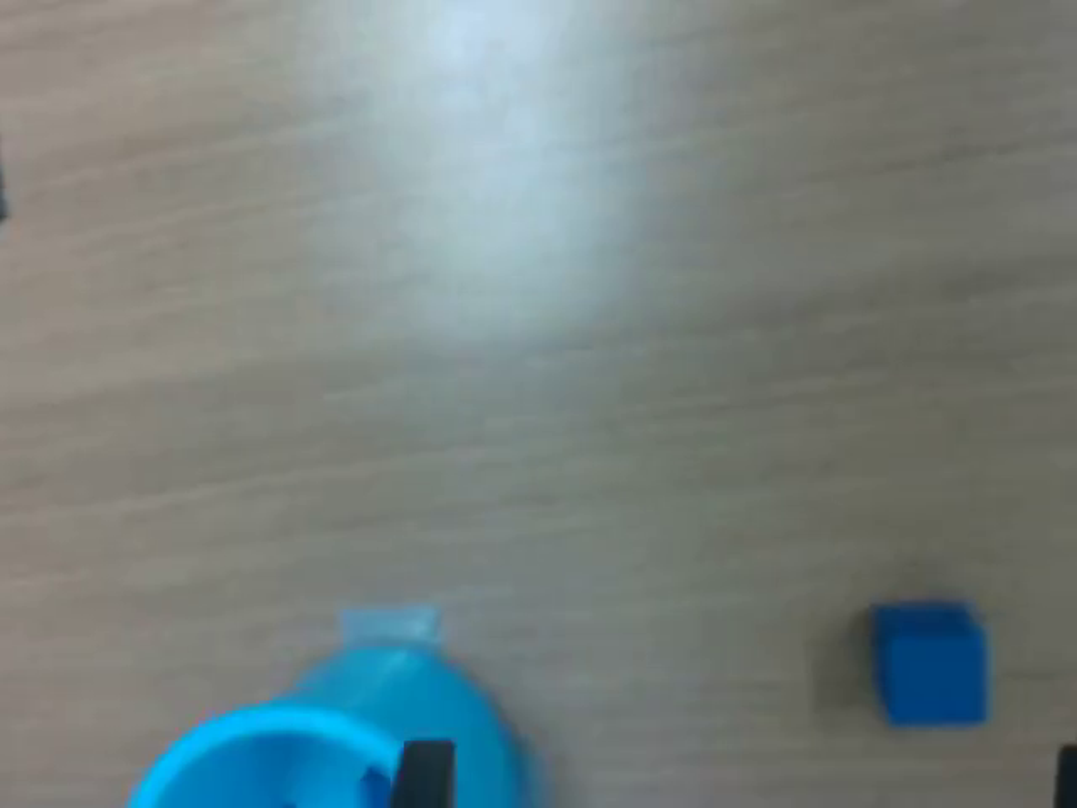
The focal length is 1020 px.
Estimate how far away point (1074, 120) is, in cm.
27.9
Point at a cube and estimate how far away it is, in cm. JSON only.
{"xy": [929, 643], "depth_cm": 27.1}
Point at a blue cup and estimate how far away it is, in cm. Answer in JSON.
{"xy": [342, 719], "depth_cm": 25.4}
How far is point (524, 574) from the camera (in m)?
0.318
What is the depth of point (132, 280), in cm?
33.3
